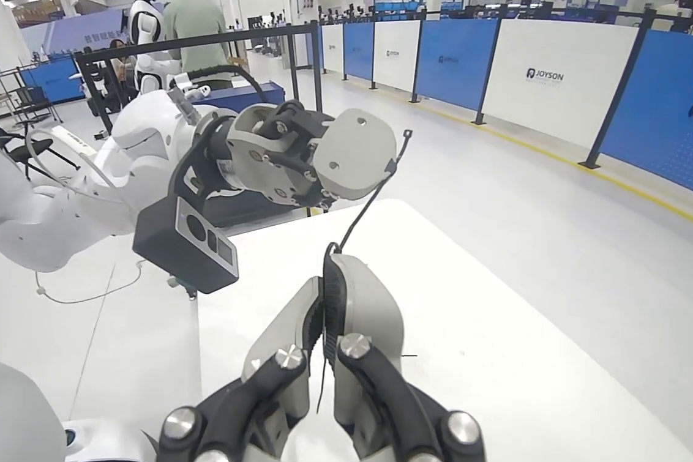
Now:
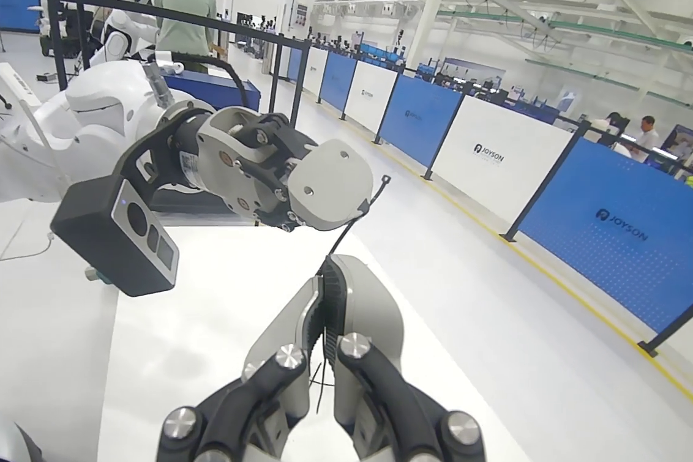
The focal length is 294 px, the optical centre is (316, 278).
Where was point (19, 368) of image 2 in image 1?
[136, 383]
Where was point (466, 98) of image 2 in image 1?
[504, 22]
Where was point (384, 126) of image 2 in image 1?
[419, 81]
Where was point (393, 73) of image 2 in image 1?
[415, 22]
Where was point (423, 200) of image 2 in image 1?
[478, 146]
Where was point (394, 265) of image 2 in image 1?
[459, 224]
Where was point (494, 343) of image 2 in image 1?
[594, 286]
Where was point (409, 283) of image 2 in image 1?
[480, 239]
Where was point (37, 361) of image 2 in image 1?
[148, 376]
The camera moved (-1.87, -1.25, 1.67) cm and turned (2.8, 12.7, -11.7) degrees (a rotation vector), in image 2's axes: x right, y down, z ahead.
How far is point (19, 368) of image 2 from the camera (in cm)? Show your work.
In image 1: (136, 383)
Lens distortion: too large to triangulate
Estimated depth ≈ 100.6 cm
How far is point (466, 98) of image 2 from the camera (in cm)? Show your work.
In image 1: (504, 22)
Lens distortion: too large to triangulate
Estimated depth ≈ 303.3 cm
